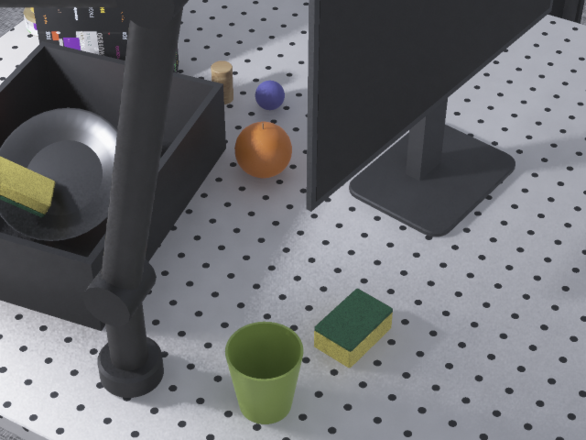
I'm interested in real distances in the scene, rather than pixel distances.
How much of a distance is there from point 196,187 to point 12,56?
1.555 feet

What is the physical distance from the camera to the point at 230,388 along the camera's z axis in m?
1.454

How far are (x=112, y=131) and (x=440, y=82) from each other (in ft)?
1.503

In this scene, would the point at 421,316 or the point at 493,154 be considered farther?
the point at 493,154

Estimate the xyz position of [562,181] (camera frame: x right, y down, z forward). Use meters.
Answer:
(0.397, -0.056, 1.742)

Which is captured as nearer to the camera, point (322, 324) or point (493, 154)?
point (322, 324)

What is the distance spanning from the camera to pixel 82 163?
165.0 centimetres

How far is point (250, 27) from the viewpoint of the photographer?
2.040 meters

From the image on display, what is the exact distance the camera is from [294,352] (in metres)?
1.400

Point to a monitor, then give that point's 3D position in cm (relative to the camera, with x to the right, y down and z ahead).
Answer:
[399,90], at (13.7, -16.7, 152.5)

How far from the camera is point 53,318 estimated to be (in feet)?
5.050

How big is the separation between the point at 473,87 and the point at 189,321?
0.666 m

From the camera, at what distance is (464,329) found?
1526mm

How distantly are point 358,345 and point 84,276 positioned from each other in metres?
0.349

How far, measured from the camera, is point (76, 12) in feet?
6.011

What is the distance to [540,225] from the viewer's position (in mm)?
1671

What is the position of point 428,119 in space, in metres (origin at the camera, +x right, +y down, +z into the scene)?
(0.191, -0.141, 1.660)

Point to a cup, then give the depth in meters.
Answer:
[265,360], 1.436 meters

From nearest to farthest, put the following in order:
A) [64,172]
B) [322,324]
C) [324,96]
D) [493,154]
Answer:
[324,96]
[322,324]
[64,172]
[493,154]
